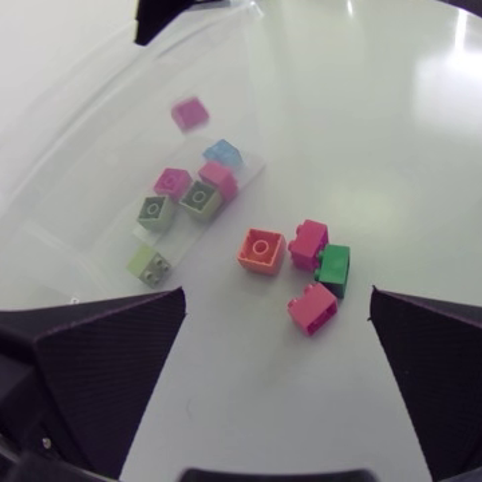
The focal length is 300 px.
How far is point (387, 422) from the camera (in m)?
0.17
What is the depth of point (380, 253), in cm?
25.2
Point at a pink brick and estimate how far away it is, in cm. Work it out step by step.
Pixel: (311, 308)
Edges: (296, 322), (329, 292)
Size in the image = √((329 − 296)² + (322 − 292)²) = 45 px
Real size ≈ 3.1 cm
Depth = focal length × real size / size in the image = 300 × 3.1 / 45 = 20.7 cm
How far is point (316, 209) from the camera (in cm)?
29.1
